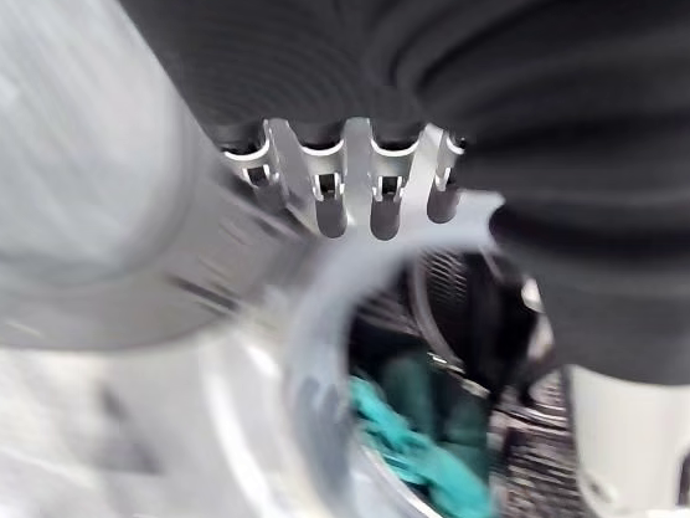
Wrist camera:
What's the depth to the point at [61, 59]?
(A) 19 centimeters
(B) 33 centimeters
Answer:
A
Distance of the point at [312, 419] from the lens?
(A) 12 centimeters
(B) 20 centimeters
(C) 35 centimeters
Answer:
C
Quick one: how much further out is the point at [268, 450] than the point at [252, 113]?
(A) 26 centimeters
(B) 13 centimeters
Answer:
A
